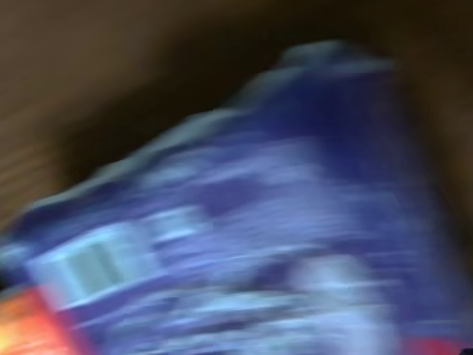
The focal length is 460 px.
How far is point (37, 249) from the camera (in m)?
0.144
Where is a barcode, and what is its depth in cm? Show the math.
Location: (98, 264)
Edges: (80, 237), (104, 294)
Span in pixels = sqrt((104 - 80)**2 + (294 - 237)**2) = 62 px
Actual span ~ 1.9 cm
Distance = focal length * actual span / span in pixels = 460 * 1.9 / 62 = 14.1 cm
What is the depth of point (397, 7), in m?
0.146
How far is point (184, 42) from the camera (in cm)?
16.4
